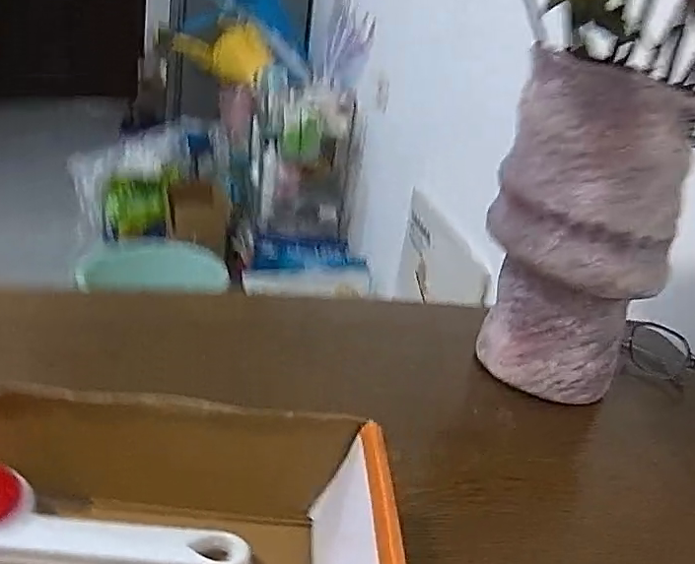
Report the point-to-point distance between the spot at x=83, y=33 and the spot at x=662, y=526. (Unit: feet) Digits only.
15.2
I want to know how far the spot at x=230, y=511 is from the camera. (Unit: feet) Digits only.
1.2
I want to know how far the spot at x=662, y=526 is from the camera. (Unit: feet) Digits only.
1.3
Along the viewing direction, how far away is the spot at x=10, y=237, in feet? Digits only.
8.7
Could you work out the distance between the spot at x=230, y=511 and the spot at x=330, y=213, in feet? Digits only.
5.9
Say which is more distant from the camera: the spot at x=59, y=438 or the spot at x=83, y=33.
spot at x=83, y=33
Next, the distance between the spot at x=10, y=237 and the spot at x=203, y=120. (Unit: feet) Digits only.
3.0
